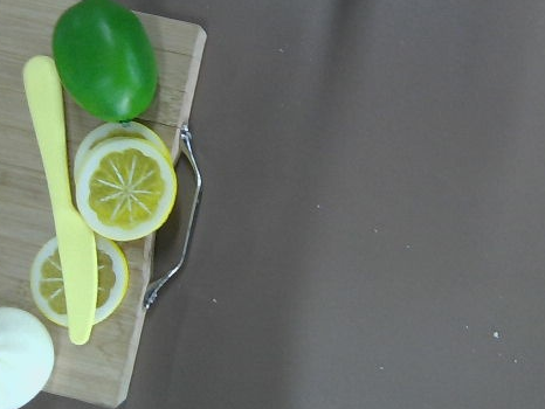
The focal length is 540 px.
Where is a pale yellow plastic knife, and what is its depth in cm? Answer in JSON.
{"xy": [76, 240], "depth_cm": 32.3}
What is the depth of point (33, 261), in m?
0.331
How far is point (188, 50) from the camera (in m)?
0.335
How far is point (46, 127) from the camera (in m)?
0.328
